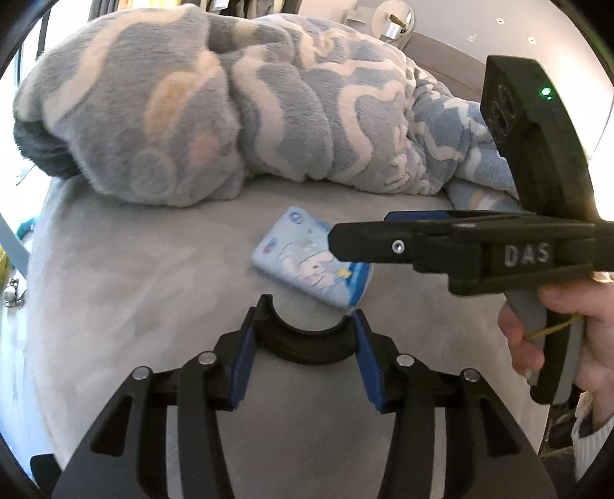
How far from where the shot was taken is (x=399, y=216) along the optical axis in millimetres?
170

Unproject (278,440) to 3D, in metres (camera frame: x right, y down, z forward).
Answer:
(-0.012, 0.085, 0.082)

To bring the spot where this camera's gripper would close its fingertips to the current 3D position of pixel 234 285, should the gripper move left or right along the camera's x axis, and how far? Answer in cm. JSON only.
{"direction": "left", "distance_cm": 4.1}

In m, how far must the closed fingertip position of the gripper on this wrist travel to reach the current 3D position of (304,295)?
0.01

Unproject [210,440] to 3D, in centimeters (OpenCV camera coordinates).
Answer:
(-2.4, 4.6, 4.2)

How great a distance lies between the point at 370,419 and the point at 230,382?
0.08m

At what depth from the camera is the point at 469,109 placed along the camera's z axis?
8.20 inches

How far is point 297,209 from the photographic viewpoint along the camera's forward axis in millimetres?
173

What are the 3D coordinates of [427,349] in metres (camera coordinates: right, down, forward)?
(0.085, 0.065, 0.138)

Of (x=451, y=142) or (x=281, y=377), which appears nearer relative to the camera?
(x=281, y=377)

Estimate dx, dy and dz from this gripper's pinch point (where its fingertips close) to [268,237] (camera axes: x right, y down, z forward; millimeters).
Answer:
(-24, -46, 23)

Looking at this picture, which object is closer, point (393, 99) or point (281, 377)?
point (281, 377)

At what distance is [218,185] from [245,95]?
0.07 meters

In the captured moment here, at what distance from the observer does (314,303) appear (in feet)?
0.46

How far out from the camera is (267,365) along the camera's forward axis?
10.8 centimetres

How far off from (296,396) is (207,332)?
55mm

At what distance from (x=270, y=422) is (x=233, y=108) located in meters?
0.18

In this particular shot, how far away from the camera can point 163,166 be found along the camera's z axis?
0.362ft

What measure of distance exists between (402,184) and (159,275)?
26.4 cm

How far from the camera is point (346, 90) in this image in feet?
0.56

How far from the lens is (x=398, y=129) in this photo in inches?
8.11

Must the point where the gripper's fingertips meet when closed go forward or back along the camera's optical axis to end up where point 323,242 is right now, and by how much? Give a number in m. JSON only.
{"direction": "forward", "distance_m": 0.036}

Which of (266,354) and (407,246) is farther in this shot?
(266,354)

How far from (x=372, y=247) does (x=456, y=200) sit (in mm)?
310

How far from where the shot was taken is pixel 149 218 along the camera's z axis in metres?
0.14

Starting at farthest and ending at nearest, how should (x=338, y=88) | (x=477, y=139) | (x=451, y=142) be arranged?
1. (x=451, y=142)
2. (x=477, y=139)
3. (x=338, y=88)

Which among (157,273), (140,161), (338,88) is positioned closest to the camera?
(140,161)
